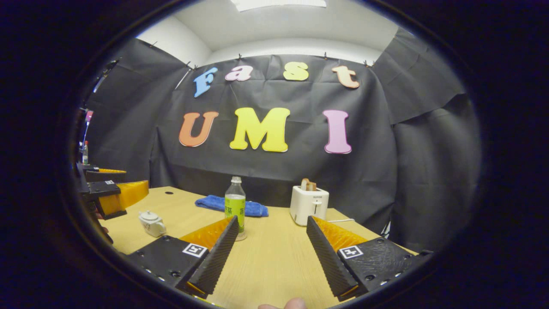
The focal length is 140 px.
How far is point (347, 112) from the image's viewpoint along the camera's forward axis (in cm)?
74.6

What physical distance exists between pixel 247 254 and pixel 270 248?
75 mm

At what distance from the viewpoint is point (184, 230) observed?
30.2 cm

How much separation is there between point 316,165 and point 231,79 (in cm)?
100.4

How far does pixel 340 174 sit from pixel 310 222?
674mm

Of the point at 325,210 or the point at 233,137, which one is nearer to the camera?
the point at 325,210

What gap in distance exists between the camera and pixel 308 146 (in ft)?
2.491

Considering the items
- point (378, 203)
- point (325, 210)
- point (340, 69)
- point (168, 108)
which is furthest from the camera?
point (168, 108)

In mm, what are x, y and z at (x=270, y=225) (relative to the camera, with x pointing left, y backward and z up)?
(21, -485, -302)

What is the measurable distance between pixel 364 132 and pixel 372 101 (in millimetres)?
311

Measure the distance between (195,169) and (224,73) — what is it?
0.960m

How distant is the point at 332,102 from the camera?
78.2 centimetres

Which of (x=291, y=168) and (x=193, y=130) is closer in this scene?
(x=291, y=168)

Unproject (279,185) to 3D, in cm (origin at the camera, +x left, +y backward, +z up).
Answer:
(-1.6, -74.9, -17.0)

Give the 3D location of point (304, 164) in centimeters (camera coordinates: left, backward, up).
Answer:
(-15.7, -74.8, -3.7)

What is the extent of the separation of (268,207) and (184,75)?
72.30 inches

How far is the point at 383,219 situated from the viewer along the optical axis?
0.607 metres

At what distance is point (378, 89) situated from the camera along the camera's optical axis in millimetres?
706

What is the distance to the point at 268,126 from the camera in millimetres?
804

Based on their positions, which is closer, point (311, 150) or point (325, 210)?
point (325, 210)

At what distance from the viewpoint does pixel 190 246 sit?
0.059 metres

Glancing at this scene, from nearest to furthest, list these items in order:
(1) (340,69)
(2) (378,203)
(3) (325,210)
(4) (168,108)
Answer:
(3) (325,210) → (2) (378,203) → (1) (340,69) → (4) (168,108)

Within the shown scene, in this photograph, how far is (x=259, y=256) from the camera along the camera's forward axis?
0.257m
